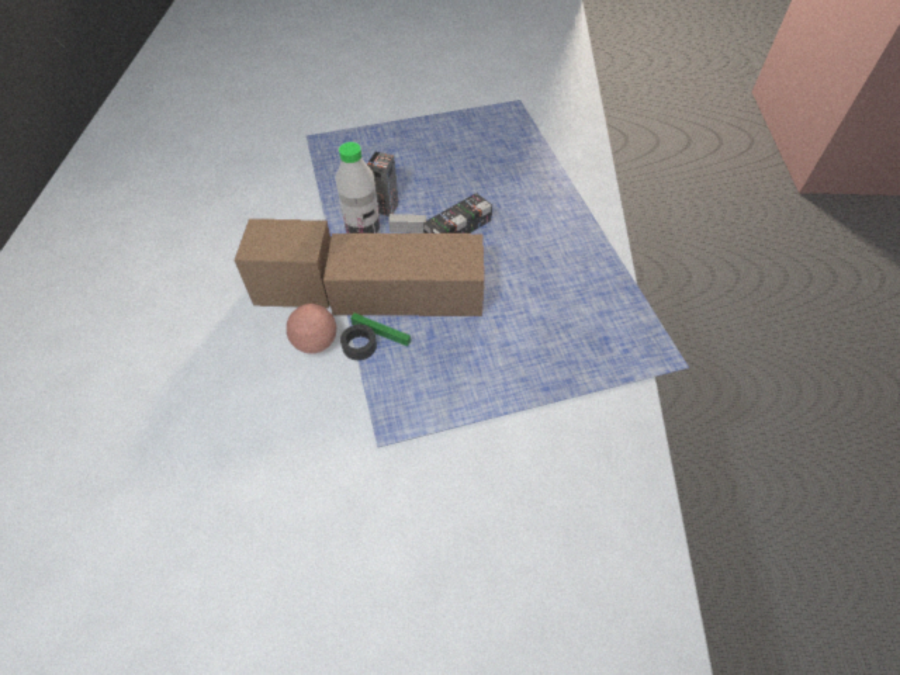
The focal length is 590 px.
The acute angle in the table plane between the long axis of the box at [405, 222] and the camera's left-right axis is 3 degrees.
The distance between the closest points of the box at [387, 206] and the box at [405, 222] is 0.019 metres.
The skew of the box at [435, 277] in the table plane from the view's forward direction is 89 degrees.
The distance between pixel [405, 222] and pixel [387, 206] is 0.050 metres.
